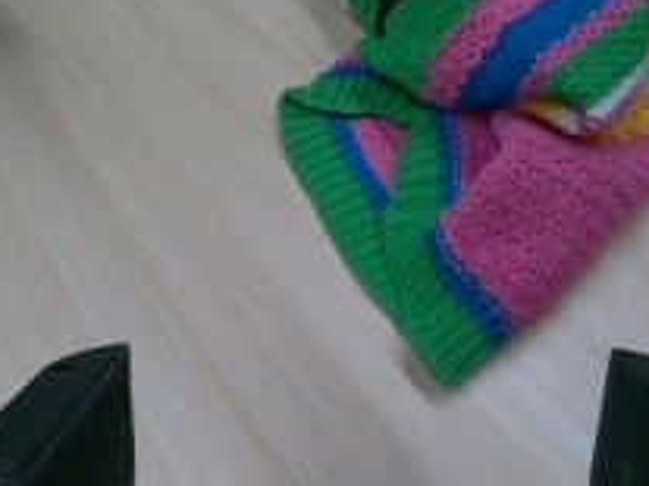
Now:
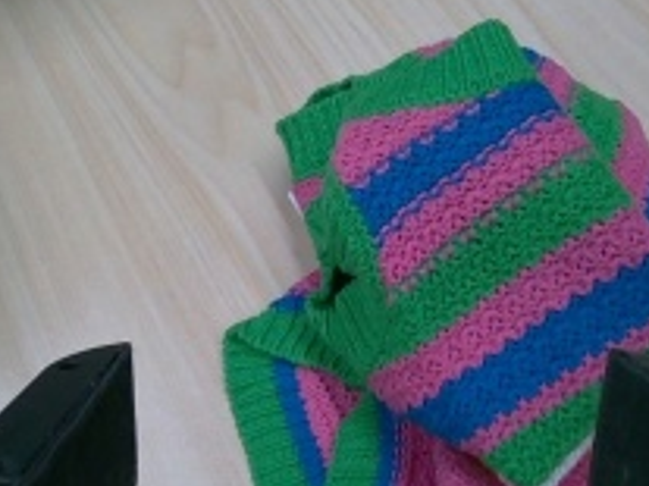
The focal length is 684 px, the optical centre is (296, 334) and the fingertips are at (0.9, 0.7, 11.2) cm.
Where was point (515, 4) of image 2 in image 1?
out of view
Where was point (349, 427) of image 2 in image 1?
[408, 146]
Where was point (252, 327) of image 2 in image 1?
[303, 91]
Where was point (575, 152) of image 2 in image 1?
out of view
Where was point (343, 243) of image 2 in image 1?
out of view
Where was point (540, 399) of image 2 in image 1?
[591, 22]
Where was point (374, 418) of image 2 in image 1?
[431, 132]
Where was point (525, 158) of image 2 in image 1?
out of view
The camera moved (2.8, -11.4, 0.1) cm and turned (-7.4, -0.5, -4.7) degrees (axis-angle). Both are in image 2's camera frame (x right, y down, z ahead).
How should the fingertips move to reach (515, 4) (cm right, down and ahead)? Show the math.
Same point in image 1: out of view, so can't triangulate
Depth ≈ 27.0 cm
Right of the camera ≈ 8.7 cm
Down from the camera ≈ -13.2 cm
Offset = (right, down, depth) − fingertips = (8.7, -13.2, 27.0) − (0.9, 0.7, 11.2) = (7.8, -13.9, 15.8) cm
Is that point where the fingertips would close? no
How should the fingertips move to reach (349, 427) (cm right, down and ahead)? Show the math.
Same point in image 1: (408, 146)
Lens distortion: small
With the camera's turn undone = (408, 146) rotated by (7.4, 0.5, 4.7) degrees = (439, 57)
Shift in y = 57 − 427 = -370 px
Pixels from centre = 57 − 334 = -277 px
Depth = (focal length × move down − pixels from centre × move ahead) ÷ shift = (684 × (-11.4) − (-277) × 0.1) ÷ (-370) = (-7797.6 − (-27.7)) ÷ (-370) = -7769.9 ÷ (-370) = 21.0 cm
Right of the camera = (x − centre x) × depth ÷ focal length = (349 − 296) × 21.0 ÷ 684 = 1.6 cm
Down from the camera = (y − centre y) × depth ÷ focal length = (427 − 334) × 21.0 ÷ 684 = 2.9 cm
Offset = (right, down, depth) − fingertips = (1.6, 2.9, 21.0) − (0.9, 0.7, 11.2) = (0.7, 2.2, 9.8) cm
Is that point where the fingertips would close? no
